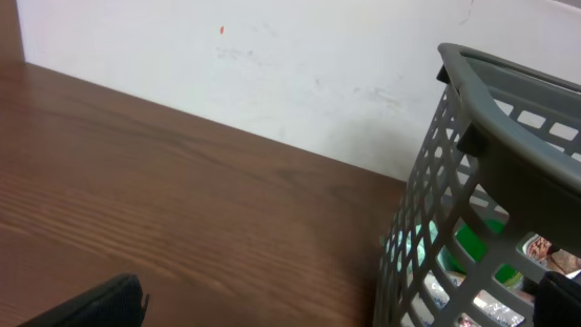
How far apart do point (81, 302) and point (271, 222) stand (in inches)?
15.67

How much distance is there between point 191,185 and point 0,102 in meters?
0.326

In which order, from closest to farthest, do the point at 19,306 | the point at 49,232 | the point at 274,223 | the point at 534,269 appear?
the point at 534,269 → the point at 19,306 → the point at 49,232 → the point at 274,223

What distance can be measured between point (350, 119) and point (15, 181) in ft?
1.596

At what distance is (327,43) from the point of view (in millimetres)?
553

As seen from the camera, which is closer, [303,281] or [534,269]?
[534,269]

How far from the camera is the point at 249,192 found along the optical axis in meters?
0.510

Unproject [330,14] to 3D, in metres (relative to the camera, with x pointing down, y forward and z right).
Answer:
(-0.230, 0.529, 0.062)

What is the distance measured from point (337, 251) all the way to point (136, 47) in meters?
0.488

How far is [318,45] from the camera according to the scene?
1.827 feet

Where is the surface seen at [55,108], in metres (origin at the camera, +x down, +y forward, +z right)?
(-0.087, 0.561, -0.374)

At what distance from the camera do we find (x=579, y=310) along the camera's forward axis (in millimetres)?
66

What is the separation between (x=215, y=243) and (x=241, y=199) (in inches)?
3.69

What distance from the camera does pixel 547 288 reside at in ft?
0.251

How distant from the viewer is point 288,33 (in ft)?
1.820

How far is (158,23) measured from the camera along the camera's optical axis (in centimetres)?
58.4

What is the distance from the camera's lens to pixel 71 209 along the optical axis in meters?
0.400

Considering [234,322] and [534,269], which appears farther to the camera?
[234,322]

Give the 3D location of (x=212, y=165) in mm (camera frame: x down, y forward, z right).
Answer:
(4, 544, -122)

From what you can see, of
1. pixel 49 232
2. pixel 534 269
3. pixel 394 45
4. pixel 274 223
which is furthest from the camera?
pixel 394 45

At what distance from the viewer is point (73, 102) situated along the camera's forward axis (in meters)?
0.589

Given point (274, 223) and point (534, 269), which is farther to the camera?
point (274, 223)

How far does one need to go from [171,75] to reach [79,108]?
0.159m
